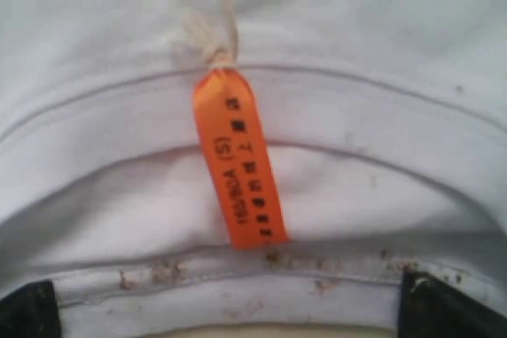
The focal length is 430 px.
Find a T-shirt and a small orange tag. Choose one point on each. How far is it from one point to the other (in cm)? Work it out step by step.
T-shirt: pixel (76, 185), depth ≈ 11.5 cm
Small orange tag: pixel (234, 145), depth ≈ 9.7 cm
Difference across the image ≈ 4.2 cm
Depth difference = 11.5 - 9.7 = 1.8 cm
Total distance = √(difference across the image² + depth difference²) = √(4.2² + 1.8²) = 4.6 cm
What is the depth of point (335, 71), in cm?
10.9
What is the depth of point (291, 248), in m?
0.121
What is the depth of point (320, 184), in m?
0.117
